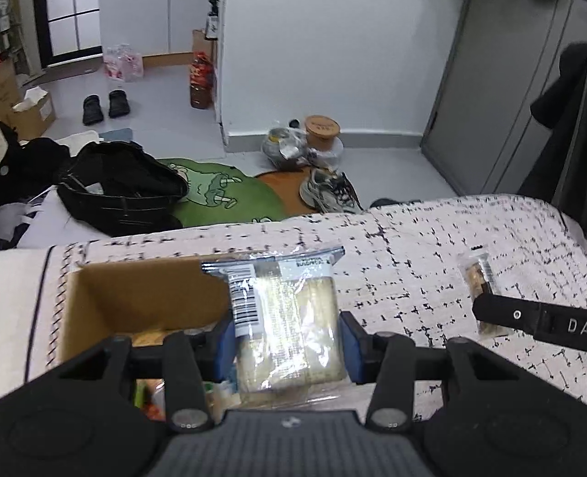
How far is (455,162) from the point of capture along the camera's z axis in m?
1.35

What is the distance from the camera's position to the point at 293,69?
47.22 inches

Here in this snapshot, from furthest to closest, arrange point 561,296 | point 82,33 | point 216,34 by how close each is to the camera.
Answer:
point 82,33, point 216,34, point 561,296

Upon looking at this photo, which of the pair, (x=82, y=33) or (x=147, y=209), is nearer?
(x=147, y=209)

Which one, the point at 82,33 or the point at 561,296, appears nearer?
the point at 561,296

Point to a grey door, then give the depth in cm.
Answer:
(522, 69), 88.6 cm

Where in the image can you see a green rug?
(225, 193)

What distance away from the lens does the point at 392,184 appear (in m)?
1.34

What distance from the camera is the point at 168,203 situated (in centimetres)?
96.3

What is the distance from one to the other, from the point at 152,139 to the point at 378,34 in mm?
1050

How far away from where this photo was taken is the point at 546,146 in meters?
0.60

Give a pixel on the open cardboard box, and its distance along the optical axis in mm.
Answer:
(110,293), 244 mm

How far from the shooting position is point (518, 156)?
100.0 cm

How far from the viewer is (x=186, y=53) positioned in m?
2.01

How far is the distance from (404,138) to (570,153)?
3.539ft

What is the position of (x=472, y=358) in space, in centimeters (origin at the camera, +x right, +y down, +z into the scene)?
(5.2, 3.5, 8.5)

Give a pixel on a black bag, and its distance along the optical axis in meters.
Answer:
(120,188), 0.846 meters

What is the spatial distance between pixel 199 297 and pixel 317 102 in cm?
122.7

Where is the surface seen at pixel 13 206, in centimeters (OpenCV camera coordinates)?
(-94.5, -10.9, 85.4)

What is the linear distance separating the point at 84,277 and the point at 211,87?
1.50 m

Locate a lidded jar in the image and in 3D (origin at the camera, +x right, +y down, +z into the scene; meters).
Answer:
(322,131), at (0.107, -0.400, 1.223)

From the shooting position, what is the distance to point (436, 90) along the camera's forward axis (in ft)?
4.44
